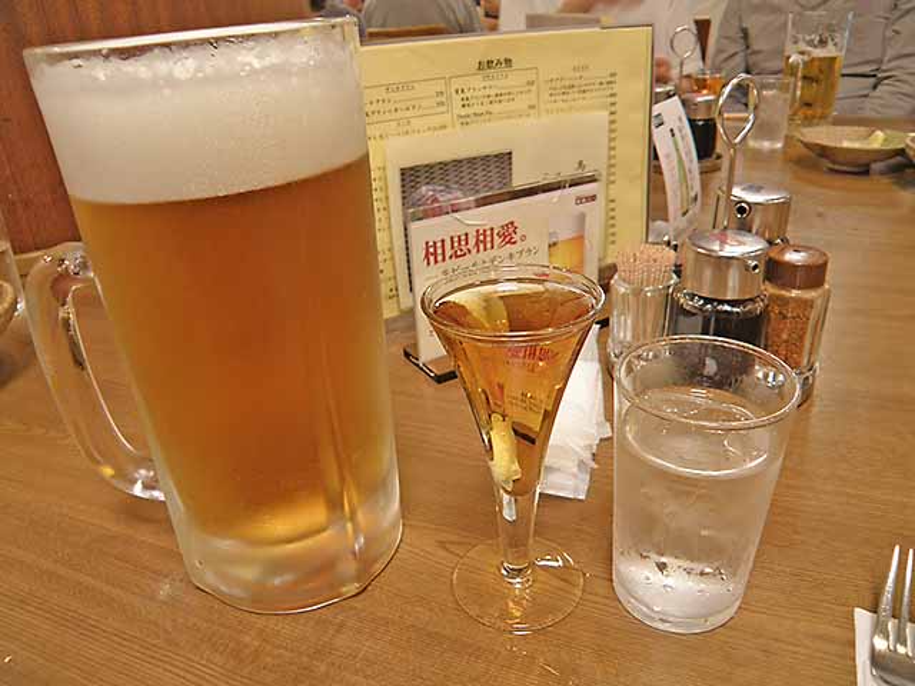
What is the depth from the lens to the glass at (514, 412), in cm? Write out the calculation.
Edges: (519, 263), (493, 628)
Real size across the line of sight ≈ 14.2 cm
Apparent size = √((519 − 493)² + (628 − 263)²) = 366 px
Focal length ≈ 690 px
Distance from the camera = focal length × real size ÷ apparent size = 690 × 14.2 ÷ 366 = 26.8 cm
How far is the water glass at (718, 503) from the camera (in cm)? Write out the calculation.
Edges: (722, 337), (647, 625)
Real size across the line of sight ≈ 11.6 cm
Apparent size = √((722 − 647)² + (625 − 337)²) = 298 px
Distance from the camera = focal length × real size ÷ apparent size = 690 × 11.6 ÷ 298 = 26.9 cm
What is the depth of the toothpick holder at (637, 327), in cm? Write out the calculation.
Edges: (618, 275), (612, 373)
Real size across the line of sight ≈ 6.3 cm
Apparent size = √((618 − 612)² + (373 − 275)²) = 98 px
Distance from the camera = focal length × real size ÷ apparent size = 690 × 6.3 ÷ 98 = 44.4 cm
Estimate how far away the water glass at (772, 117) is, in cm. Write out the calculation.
Edges: (775, 75), (766, 151)
Real size across the line of sight ≈ 11.0 cm
Apparent size = √((775 − 766)² + (151 − 75)²) = 77 px
Distance from the camera = focal length × real size ÷ apparent size = 690 × 11.0 ÷ 77 = 98.6 cm
